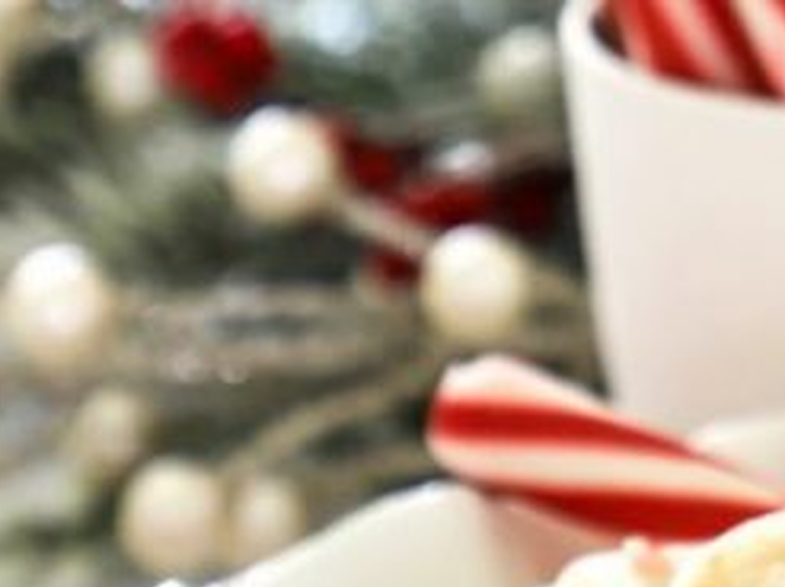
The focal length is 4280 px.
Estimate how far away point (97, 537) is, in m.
0.629
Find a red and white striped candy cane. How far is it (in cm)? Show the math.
Location: (582, 457)
Edge pixels: (432, 403), (777, 508)
Apparent span = √((777 − 432)² + (508 − 403)²) = 361 px
Physical span ≈ 4.0 cm
Depth = focal length × physical span / apparent span = 4280 × 4.0 / 361 = 47.4 cm
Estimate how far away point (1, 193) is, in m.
0.663
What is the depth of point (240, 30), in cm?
62.4
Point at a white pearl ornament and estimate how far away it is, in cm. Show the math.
Location: (59, 307)
Edge pixels: (49, 244), (71, 371)
Apparent span = √((71 − 49)² + (371 − 244)²) = 129 px
Physical span ≈ 1.8 cm
Depth = focal length × physical span / apparent span = 4280 × 1.8 / 129 = 59.7 cm
